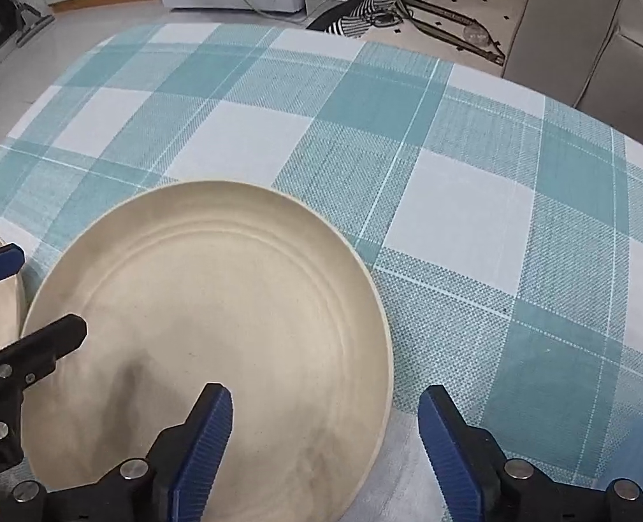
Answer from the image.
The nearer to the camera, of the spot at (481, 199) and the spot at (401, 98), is the spot at (481, 199).
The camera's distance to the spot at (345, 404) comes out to 16.3 cm.
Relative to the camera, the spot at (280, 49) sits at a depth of 29.7 cm.
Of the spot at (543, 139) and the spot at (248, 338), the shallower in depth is the spot at (248, 338).
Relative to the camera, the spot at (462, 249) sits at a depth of 20.2 cm.
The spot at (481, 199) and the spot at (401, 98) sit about 9.7 cm from each other.
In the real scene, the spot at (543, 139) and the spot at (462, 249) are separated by 11.8 cm, point to point.
